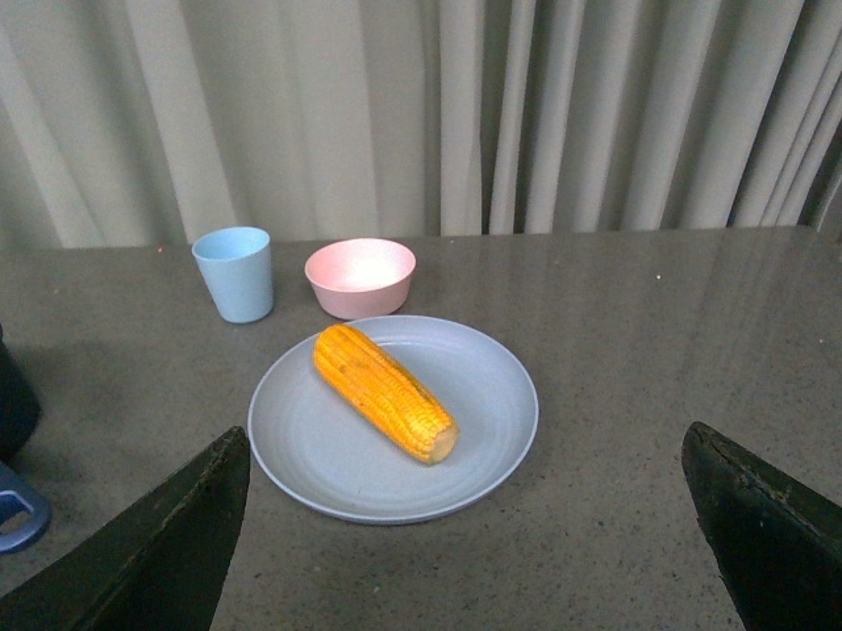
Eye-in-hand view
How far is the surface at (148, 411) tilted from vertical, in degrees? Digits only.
90
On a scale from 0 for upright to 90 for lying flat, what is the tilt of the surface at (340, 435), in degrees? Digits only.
88
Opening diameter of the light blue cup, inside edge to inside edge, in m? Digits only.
0.073
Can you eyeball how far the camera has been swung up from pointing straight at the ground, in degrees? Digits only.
58
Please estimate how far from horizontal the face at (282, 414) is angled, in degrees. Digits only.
31
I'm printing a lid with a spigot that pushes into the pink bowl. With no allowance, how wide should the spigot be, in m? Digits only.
0.115
